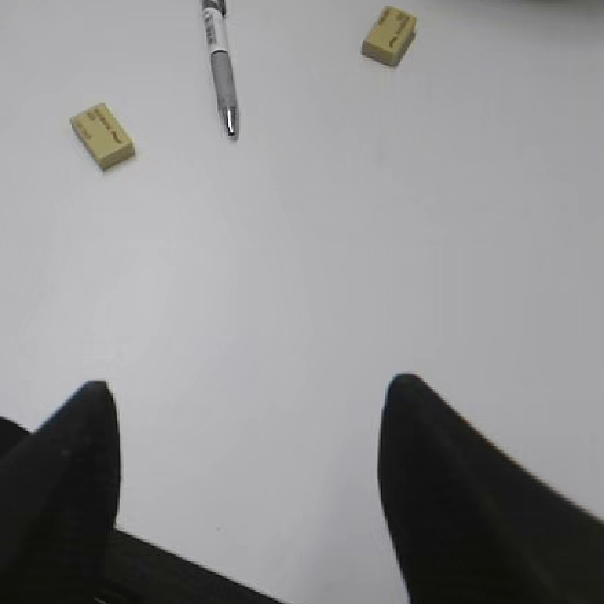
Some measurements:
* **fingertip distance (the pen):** 28.4 centimeters
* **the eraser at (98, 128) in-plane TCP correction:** left 7.9 centimeters, up 0.2 centimeters
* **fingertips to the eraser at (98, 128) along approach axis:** 26.8 centimeters
